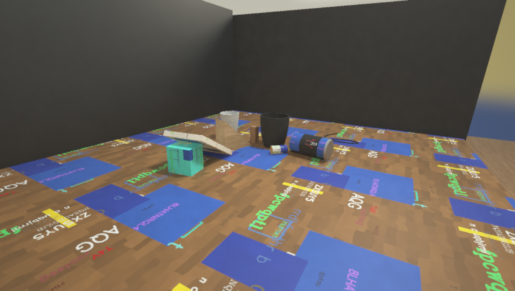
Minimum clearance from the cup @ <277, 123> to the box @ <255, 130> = 1.4 centimeters
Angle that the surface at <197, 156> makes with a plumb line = 0°
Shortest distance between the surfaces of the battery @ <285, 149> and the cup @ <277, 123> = 2.7 centimeters
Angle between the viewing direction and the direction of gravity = 72°
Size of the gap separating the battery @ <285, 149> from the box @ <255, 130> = 10.1 centimeters
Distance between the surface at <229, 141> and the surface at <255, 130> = 11.7 centimeters
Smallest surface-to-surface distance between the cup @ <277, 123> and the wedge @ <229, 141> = 3.9 centimeters
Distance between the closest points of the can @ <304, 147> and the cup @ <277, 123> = 3.6 centimeters
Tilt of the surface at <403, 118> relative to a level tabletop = 90°
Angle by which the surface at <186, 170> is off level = 90°
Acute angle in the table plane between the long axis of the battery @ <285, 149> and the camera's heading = 75°
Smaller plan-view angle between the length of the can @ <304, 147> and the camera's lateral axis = 38°
